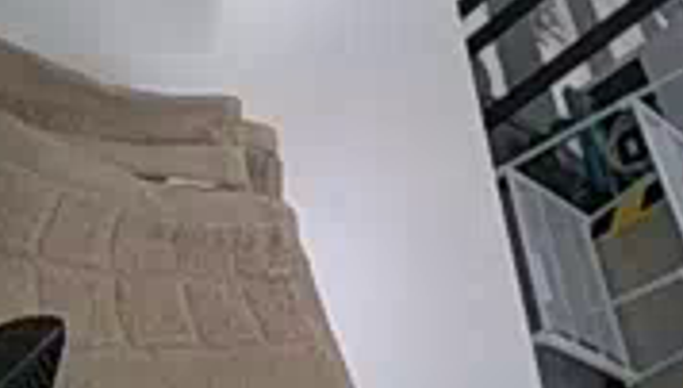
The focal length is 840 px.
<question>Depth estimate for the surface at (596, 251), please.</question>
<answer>2.49 m</answer>
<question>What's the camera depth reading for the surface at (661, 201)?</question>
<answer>2.38 m</answer>
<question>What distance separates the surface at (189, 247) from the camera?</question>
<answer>0.36 m</answer>
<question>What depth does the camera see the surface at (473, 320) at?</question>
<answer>0.50 m</answer>
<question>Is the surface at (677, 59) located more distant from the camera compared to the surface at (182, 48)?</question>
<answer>Yes</answer>
